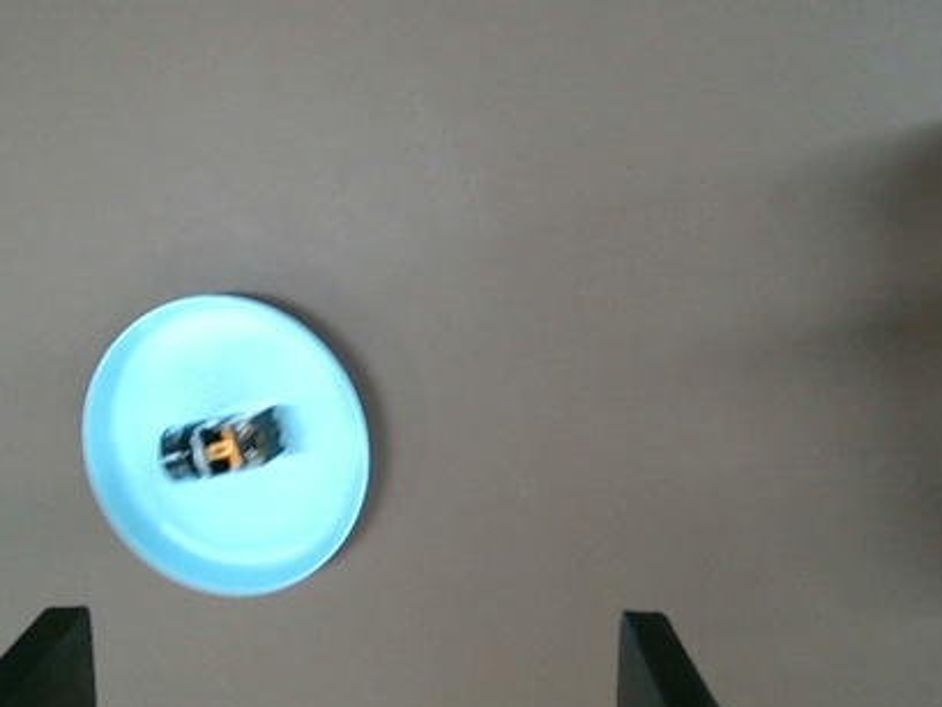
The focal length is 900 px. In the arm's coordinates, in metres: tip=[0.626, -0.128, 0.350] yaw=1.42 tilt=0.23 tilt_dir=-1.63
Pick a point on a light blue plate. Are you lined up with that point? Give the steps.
Light blue plate: at (254, 530)
Where the gripper would land: (533, 366)
Gap right in the picture ≈ -0.172 m
Gap up in the picture ≈ -0.107 m
Picture right, in the arm's axes = (cos(yaw), sin(yaw)) = (cos(1.42), sin(1.42)) = (0.150, 0.989)
Picture up, in the arm's axes = (-sin(yaw), cos(yaw)) = (-0.989, 0.150)
Move = gap right × picture right + gap up × picture up = -0.172 × (0.150, 0.989) + (-0.107) × (-0.989, 0.150) = (0.080, -0.186) m
Goal = tip + move = (0.626, -0.128) + (0.080, -0.186) = (0.706, -0.314) m
Distance to move = √(0.080² + (-0.186)²) = 0.202 m
Lined up (within 0.02 m)? 0.202 ≥ 0.02, so no
